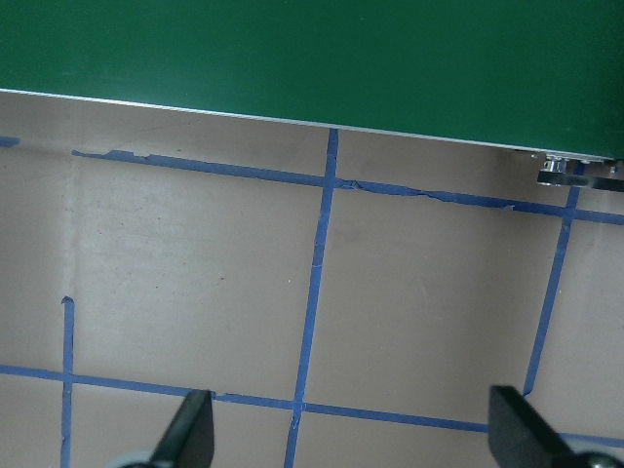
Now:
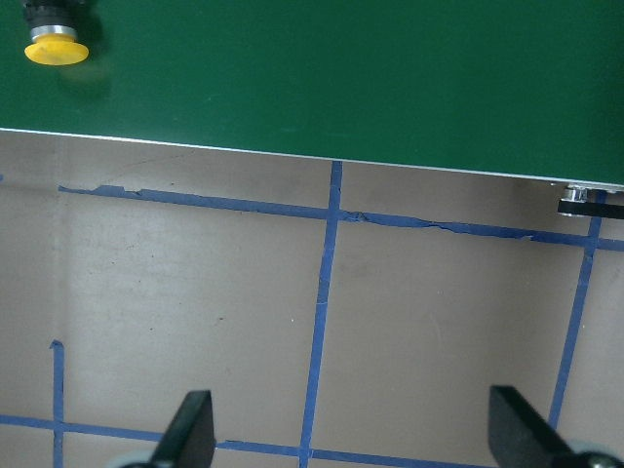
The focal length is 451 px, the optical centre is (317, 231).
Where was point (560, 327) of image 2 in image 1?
[538, 292]
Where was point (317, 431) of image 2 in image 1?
[310, 386]
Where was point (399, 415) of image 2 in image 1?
[387, 372]
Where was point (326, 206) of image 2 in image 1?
[322, 174]
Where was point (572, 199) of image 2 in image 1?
[551, 170]
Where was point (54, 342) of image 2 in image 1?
[65, 298]
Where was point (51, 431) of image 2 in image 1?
[60, 382]
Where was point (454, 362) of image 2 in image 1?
[439, 323]
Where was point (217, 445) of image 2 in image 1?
[217, 397]
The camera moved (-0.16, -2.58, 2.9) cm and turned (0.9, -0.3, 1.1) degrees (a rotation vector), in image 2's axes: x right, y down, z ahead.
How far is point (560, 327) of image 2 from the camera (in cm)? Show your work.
Same point in image 1: (538, 292)
Lens distortion: small
With the camera's turn undone = (538, 292) rotated by (-0.9, 0.3, -1.1) degrees = (543, 295)
Parallax in y = 295 - 327 = -32 px
Pixels from centre = 295 - 231 = 64 px
Depth = (focal length * move down - pixels from centre * move ahead) / parallax = (451 * (-2.58) - 64 * 2.9) / (-32) = (-1163.58 - 185.6) / (-32) = -1349.18 / (-32) = 42.2 cm
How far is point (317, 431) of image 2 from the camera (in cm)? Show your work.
Same point in image 1: (310, 386)
Lens distortion: small
With the camera's turn undone = (310, 386) rotated by (-0.9, 0.3, -1.1) degrees = (315, 394)
Parallax in y = 394 - 431 = -37 px
Pixels from centre = 394 - 231 = 163 px
Depth = (focal length * move down - pixels from centre * move ahead) / parallax = (451 * (-2.58) - 163 * 2.9) / (-37) = (-1163.58 - 472.7) / (-37) = -1636.28 / (-37) = 44.2 cm
